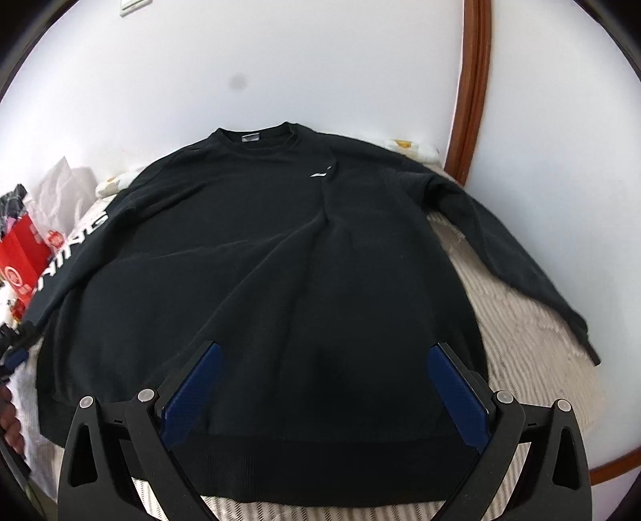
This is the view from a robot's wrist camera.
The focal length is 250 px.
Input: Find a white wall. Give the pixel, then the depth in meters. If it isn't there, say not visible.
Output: column 320, row 60, 0.373 meters
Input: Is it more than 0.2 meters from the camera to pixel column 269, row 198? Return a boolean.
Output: true
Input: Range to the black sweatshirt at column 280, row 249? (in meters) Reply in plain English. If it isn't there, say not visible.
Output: Approximately 0.251 meters.
